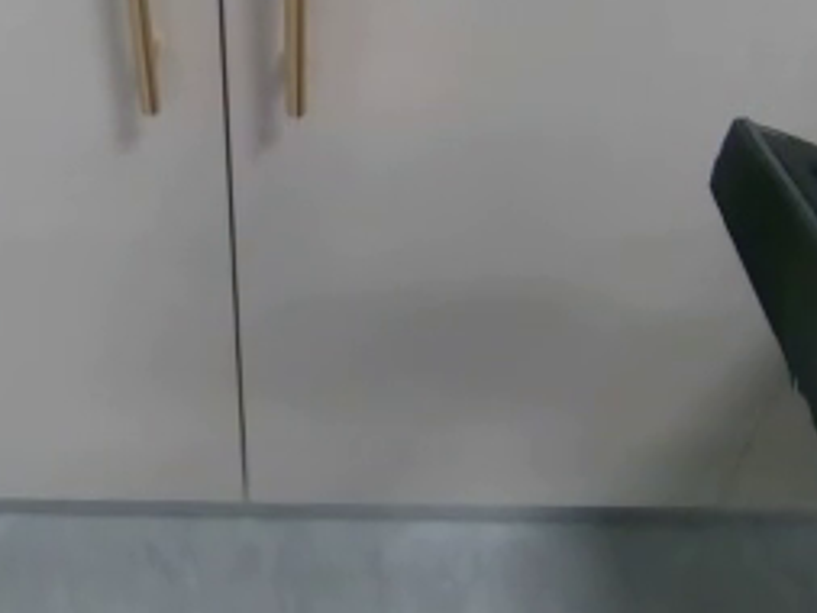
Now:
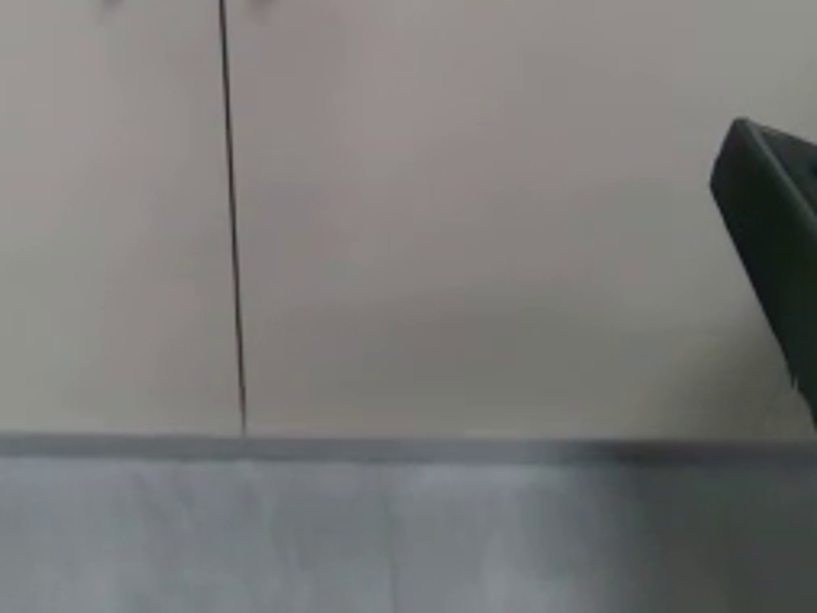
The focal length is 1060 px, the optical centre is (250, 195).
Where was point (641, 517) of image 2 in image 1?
[615, 574]
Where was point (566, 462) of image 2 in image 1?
[550, 522]
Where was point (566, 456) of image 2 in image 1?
[550, 517]
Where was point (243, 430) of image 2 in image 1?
[245, 495]
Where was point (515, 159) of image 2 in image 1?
[493, 271]
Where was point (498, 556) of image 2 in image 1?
[482, 611]
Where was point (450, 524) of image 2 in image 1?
[438, 579]
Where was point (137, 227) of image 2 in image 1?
[149, 325]
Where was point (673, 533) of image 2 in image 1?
[645, 589]
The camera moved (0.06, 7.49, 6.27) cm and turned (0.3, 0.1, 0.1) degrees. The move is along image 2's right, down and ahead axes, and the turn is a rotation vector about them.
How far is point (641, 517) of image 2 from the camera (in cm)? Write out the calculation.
Same point in image 1: (615, 574)
Lens distortion: small
Without the rotation = (615, 574) rotated by (-0.3, -0.1, -0.1) degrees = (614, 579)
Shift in y = 579 − 517 = 62 px
Pixels from centre = 579 − 195 = 384 px
Depth = (focal length × move down − pixels from centre × move ahead) ÷ shift = (1060 × 7.49 − 384 × 6.27) ÷ 62 = (7939.4 − 2407.68) ÷ 62 = 5531.72 ÷ 62 = 89.2 cm
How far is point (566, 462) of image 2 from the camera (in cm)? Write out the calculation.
Same point in image 1: (550, 522)
Lens distortion: small
Without the rotation = (550, 522) rotated by (-0.3, -0.1, -0.1) degrees = (549, 527)
Shift in y = 527 − 462 = 65 px
Pixels from centre = 527 − 195 = 332 px
Depth = (focal length × move down − pixels from centre × move ahead) ÷ shift = (1060 × 7.49 − 332 × 6.27) ÷ 65 = (7939.4 − 2081.64) ÷ 65 = 5857.76 ÷ 65 = 90.1 cm
